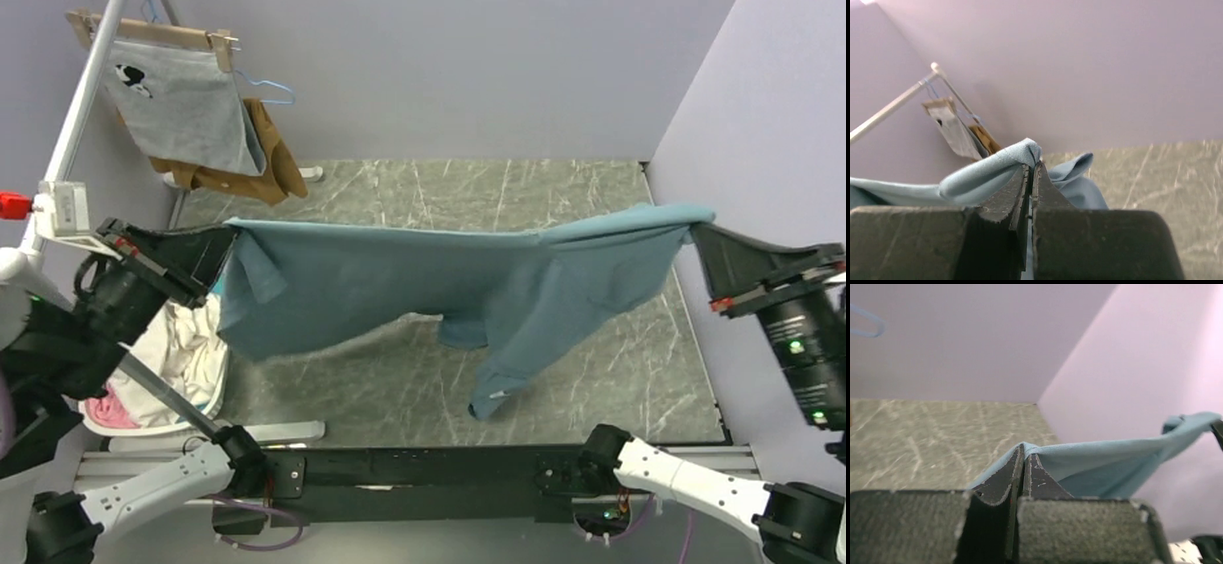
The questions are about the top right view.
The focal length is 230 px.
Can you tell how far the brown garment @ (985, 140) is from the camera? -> ~833 millimetres
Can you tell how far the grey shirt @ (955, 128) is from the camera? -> ~852 millimetres
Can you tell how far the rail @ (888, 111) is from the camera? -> ~686 millimetres
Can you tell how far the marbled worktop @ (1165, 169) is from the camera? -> ~750 millimetres
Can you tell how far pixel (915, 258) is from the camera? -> ~29 millimetres
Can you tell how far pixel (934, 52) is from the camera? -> ~954 millimetres
